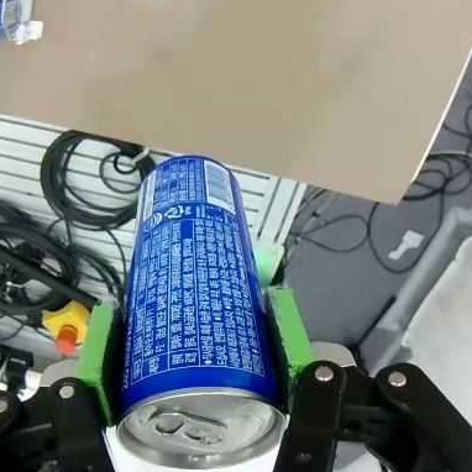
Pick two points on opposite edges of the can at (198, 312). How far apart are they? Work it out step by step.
Actual span ≈ 4.2 cm
Endpoints: (128, 307), (263, 317)
Span in pixels = √((263 - 128)² + (317 - 307)²) = 135 px
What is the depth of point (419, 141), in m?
0.496
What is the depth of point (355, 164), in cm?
50.8
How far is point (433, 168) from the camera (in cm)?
152.2
